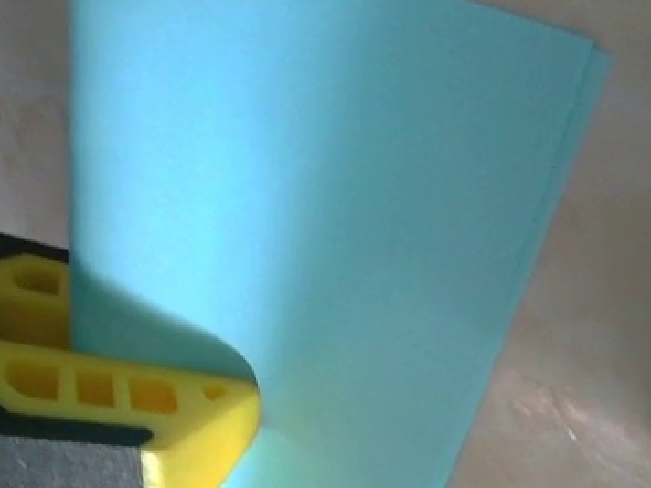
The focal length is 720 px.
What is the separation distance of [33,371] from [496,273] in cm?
8.8

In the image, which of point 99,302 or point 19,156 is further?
point 19,156

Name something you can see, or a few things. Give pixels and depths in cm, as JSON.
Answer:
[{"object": "sheet", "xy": [309, 207], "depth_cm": 13.5}]

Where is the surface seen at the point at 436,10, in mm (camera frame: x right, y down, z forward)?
(17, -36, 115)

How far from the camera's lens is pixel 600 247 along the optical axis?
4.01 inches

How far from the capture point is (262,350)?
152 mm

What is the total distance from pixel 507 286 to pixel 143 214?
6.6 centimetres

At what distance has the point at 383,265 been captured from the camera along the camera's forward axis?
0.435 ft

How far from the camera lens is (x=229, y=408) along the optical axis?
14.8cm

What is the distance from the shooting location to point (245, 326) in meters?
0.148

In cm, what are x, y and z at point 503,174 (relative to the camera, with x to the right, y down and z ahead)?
(2.7, -1.1, 11.1)

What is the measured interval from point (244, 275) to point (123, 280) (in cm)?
2.3

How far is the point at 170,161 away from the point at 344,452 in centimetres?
7.0

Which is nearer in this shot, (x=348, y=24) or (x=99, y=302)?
(x=348, y=24)

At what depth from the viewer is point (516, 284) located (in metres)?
0.113

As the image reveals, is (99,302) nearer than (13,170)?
Yes

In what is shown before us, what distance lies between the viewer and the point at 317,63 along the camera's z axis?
0.404ft

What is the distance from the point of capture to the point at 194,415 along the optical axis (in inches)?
5.58
